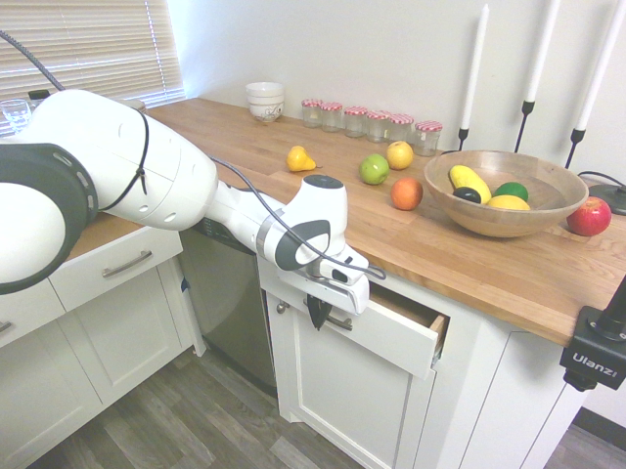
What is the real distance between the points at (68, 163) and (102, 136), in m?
0.044
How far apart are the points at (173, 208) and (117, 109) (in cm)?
10.3
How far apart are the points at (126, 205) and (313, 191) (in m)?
0.300
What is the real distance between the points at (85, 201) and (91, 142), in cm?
5.3
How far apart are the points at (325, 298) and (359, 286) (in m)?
0.095
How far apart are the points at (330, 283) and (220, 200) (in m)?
0.265
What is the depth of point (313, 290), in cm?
74.9
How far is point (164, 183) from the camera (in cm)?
36.2
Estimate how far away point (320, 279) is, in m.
0.726
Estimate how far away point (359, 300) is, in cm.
67.7
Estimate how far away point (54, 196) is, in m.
0.258
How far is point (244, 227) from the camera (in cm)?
61.0
